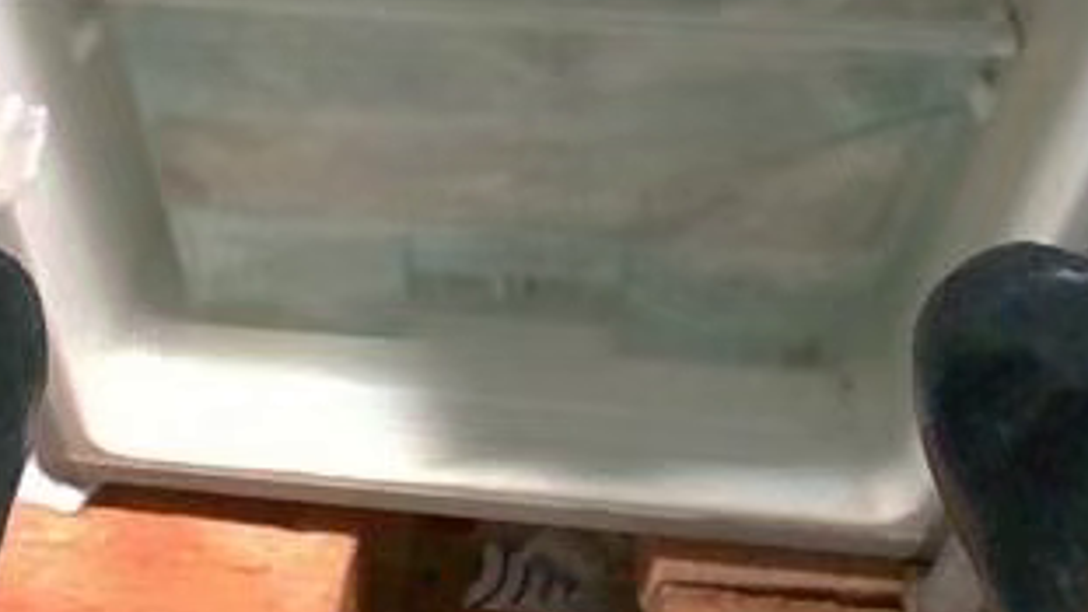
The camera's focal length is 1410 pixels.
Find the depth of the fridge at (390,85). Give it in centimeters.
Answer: 60.2 cm.
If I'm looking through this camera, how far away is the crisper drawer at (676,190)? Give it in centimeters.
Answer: 63.0 cm.
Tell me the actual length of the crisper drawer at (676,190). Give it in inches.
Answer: 13.7 in.
